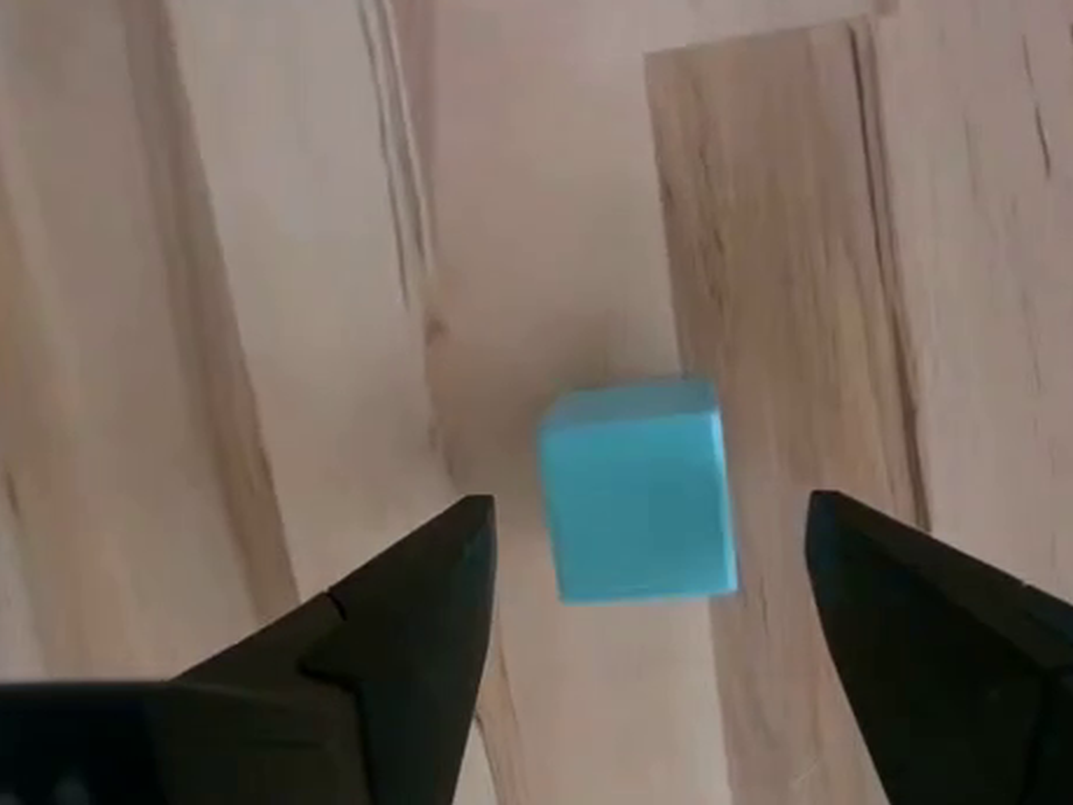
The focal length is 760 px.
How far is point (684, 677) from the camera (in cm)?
15.5
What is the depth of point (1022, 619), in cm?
6.7
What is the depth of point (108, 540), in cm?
16.7
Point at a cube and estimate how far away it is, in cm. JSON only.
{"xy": [640, 491], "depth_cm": 11.9}
